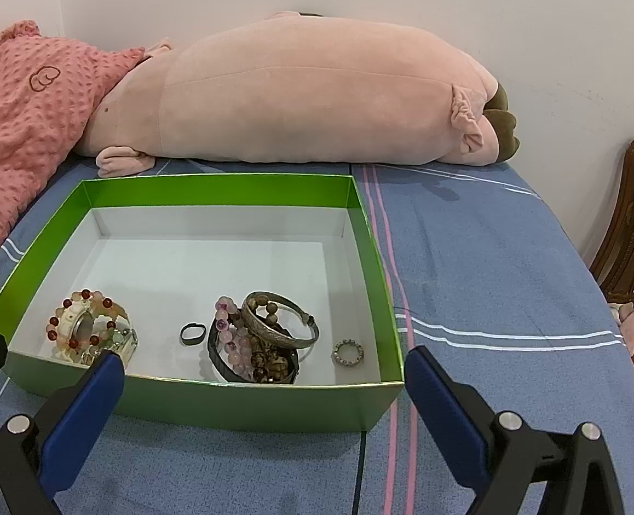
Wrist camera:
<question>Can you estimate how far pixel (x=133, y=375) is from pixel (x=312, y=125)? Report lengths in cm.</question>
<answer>35.2 cm.</answer>
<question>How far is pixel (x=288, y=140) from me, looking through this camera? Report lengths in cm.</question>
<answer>41.3 cm.</answer>
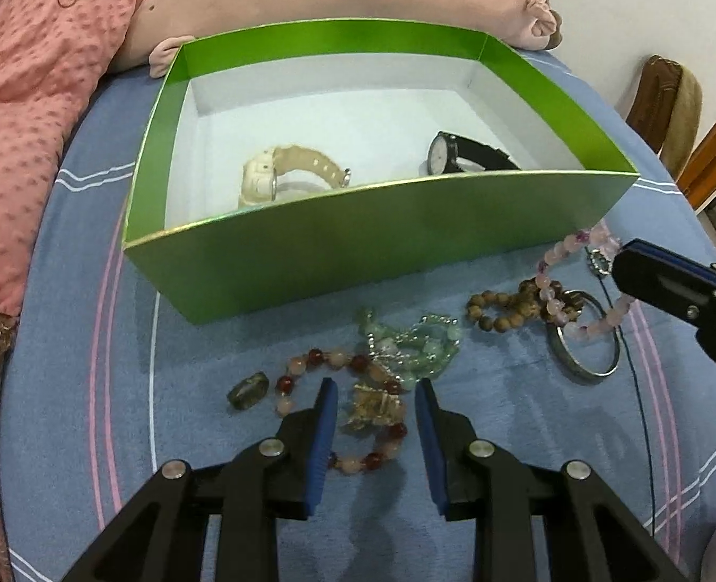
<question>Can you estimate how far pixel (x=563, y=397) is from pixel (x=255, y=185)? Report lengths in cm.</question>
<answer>19.3 cm.</answer>
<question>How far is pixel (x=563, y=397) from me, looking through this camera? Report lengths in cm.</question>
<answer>14.7 cm.</answer>
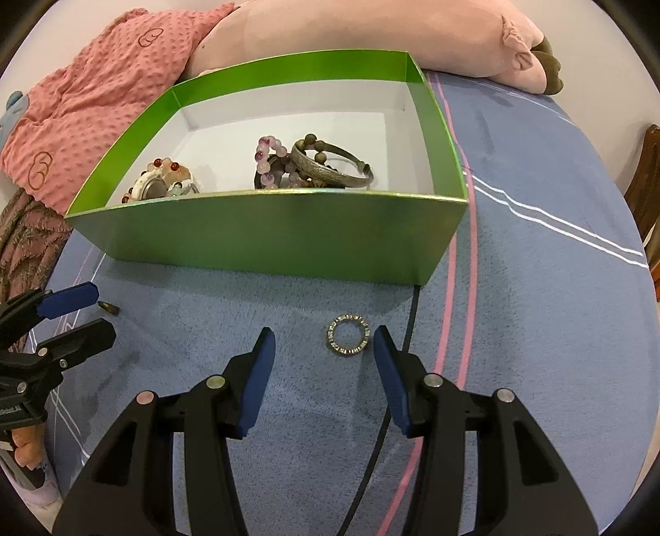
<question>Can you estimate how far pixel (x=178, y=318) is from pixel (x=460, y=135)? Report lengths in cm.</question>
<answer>29.5 cm.</answer>
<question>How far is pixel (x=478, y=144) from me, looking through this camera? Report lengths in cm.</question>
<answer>19.6 cm.</answer>
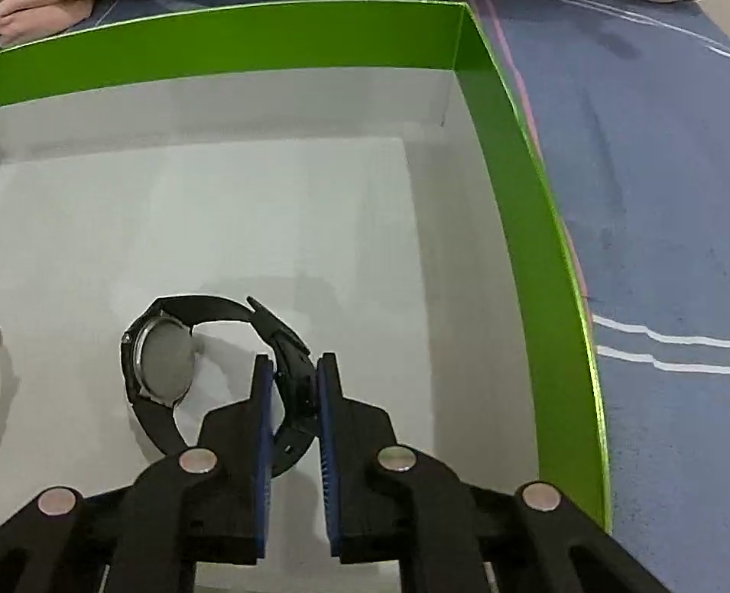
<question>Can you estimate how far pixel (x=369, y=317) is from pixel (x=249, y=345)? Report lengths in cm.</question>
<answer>4.6 cm.</answer>
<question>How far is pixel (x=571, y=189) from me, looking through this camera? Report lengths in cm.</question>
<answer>21.6 cm.</answer>
